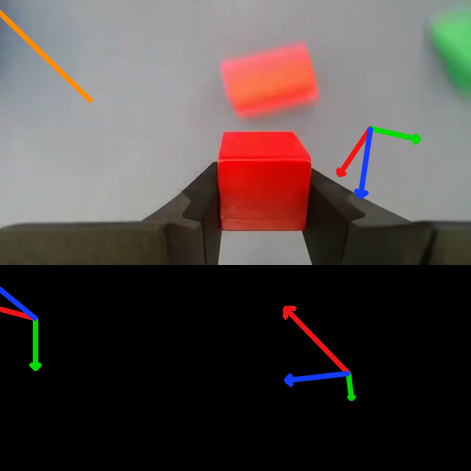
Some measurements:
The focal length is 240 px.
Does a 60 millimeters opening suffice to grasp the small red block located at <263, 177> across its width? yes
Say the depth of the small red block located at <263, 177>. around 81 millimeters
